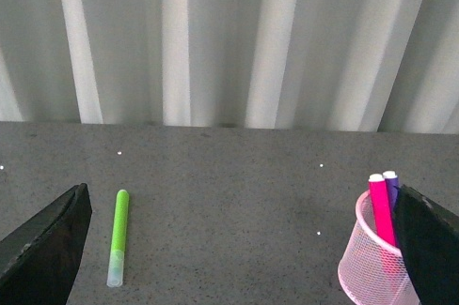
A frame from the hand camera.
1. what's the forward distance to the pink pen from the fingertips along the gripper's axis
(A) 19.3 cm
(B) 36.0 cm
A
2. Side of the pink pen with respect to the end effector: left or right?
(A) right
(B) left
A
